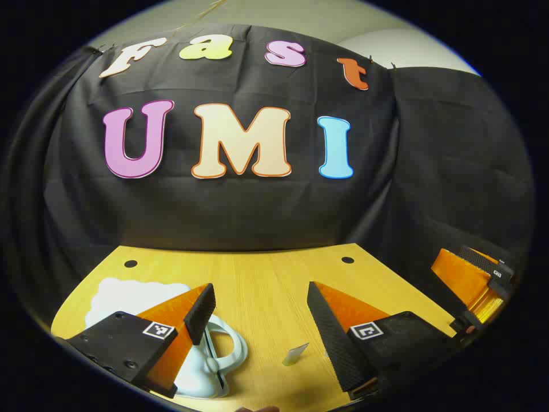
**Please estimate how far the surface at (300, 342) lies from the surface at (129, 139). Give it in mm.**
834 millimetres.

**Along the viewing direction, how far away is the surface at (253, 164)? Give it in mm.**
601 millimetres.

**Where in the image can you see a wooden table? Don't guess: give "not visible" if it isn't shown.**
(263, 285)

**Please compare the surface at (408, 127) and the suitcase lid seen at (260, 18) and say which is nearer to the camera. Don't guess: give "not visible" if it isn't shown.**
not visible

